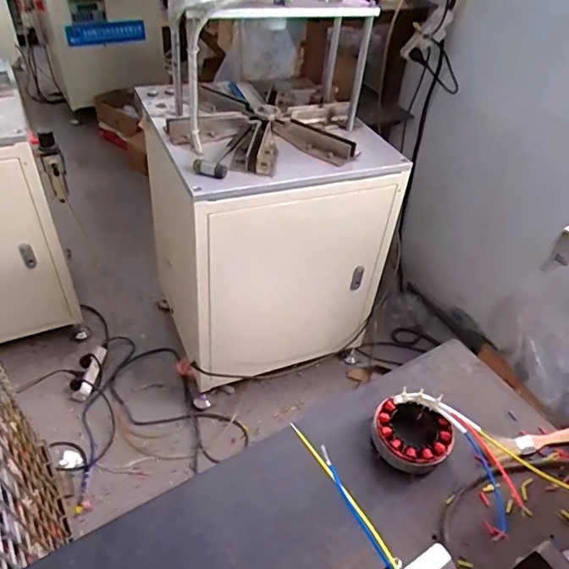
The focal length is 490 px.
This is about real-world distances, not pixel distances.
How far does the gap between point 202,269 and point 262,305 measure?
23.1cm

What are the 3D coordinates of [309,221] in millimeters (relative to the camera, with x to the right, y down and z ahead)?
(61, -154, 1205)

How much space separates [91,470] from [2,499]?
561mm

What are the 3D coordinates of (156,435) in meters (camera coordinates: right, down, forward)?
(-0.371, 0.437, 1.428)

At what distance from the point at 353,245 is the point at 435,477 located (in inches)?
32.10

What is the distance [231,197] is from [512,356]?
0.832m

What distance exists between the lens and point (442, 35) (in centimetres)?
143.7

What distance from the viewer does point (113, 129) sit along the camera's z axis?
7.657 ft

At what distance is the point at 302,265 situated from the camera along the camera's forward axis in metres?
1.296

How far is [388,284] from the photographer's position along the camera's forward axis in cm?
175.4

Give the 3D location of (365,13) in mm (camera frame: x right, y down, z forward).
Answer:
(178, -597, 1087)

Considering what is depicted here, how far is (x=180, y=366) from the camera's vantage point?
1569 millimetres

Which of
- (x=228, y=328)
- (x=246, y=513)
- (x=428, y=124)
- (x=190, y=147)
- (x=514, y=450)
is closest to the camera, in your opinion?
(x=246, y=513)

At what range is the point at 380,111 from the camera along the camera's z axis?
61.98 inches

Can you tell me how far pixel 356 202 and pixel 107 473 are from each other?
969 mm

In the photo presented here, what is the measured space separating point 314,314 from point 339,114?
21.51 inches

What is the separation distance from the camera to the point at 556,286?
1.229 m

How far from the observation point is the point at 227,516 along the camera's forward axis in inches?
19.56

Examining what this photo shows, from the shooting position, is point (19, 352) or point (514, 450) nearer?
point (514, 450)

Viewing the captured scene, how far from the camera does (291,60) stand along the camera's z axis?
1.478 meters

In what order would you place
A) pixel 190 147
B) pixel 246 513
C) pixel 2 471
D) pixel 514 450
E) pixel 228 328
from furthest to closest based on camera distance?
pixel 228 328 → pixel 190 147 → pixel 2 471 → pixel 514 450 → pixel 246 513

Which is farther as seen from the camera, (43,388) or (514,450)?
(43,388)

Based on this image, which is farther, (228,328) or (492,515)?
(228,328)
